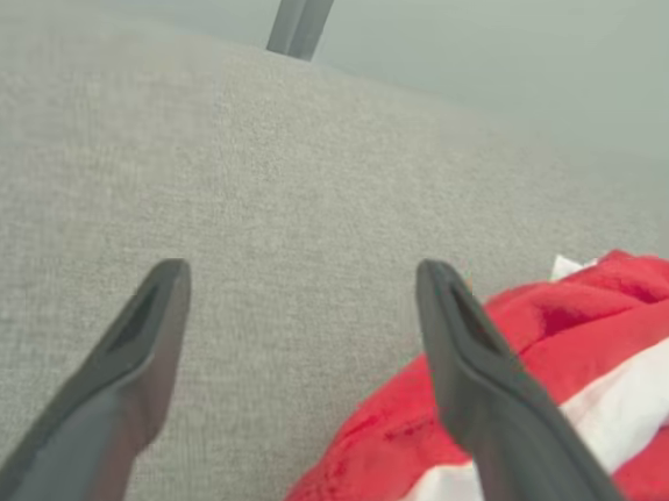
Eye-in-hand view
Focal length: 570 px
1. Which one is farther, camera-wise: pixel 240,215 or pixel 216,101? Tell me briefly.
Of pixel 240,215 and pixel 216,101, the camera is farther from pixel 216,101.
2. depth from camera for pixel 30,329
Give it in millimetres. Tell me briefly.
The distance between the lens and pixel 30,329 is 175 mm.
3. Give me the range from the camera to pixel 382,219. Give it in millimetres. Tell me briefly.
Pixel 382,219 is at a depth of 293 mm.
4. What's the camera's distance to pixel 355,31 (millimetres)? Tell me briefly.
The z-distance from the camera to pixel 355,31 is 764 mm.
